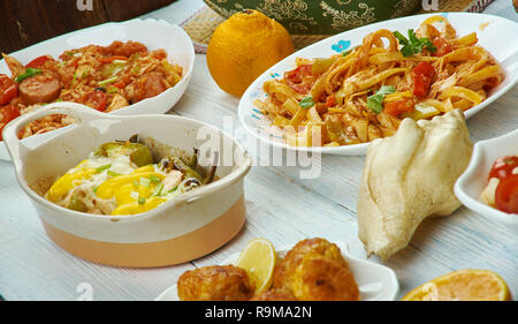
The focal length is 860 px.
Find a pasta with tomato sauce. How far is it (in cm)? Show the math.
Position in the image: (379, 85)
Edge pixels: (266, 115), (492, 58)
Apparent size = √((492 - 266)² + (115 - 58)²) = 233 px
True size ≈ 22.0 cm
Distance = focal length × true size / apparent size = 860 × 22.0 / 233 = 81.2 cm
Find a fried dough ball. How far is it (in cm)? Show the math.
Position in the image: (315, 272)
Edge pixels: (277, 265), (357, 285)
Apparent size = √((357 - 277)² + (285 - 265)²) = 82 px
True size ≈ 5.7 cm
Distance = focal length × true size / apparent size = 860 × 5.7 / 82 = 59.8 cm
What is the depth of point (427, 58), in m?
0.827
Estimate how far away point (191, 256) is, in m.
0.701
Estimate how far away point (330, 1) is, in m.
0.966
